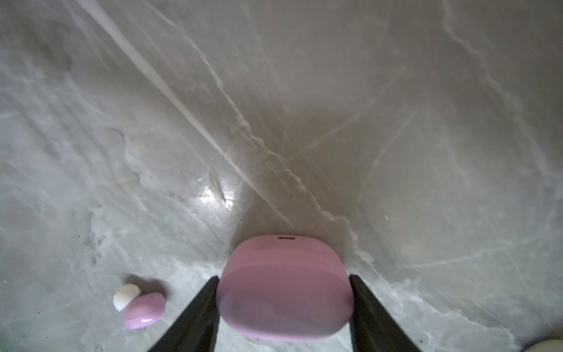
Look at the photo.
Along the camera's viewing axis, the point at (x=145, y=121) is 8.9 cm out.
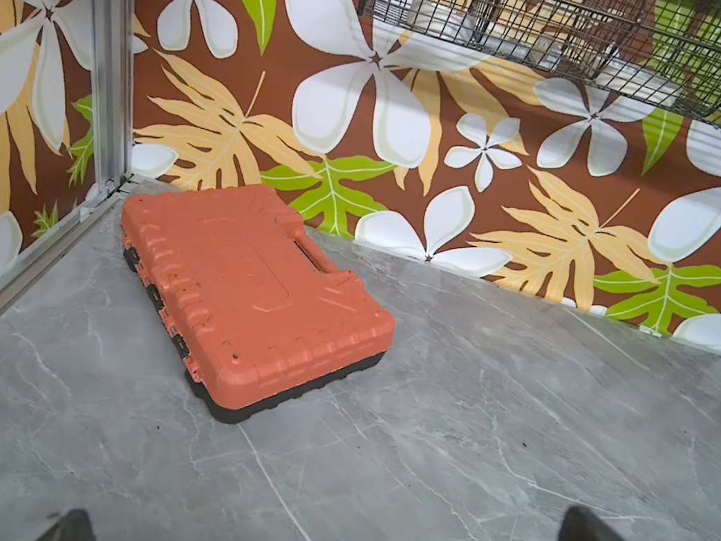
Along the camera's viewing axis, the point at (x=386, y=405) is 44.6 cm out.
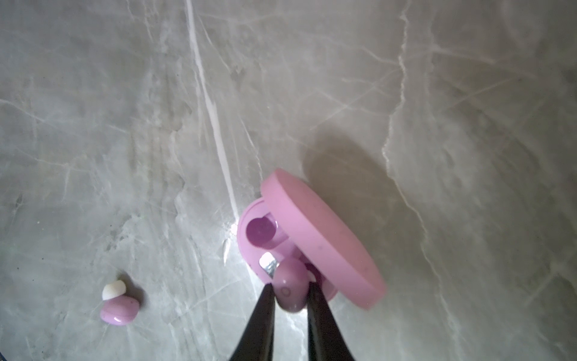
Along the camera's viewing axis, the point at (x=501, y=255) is 10.1 cm out.
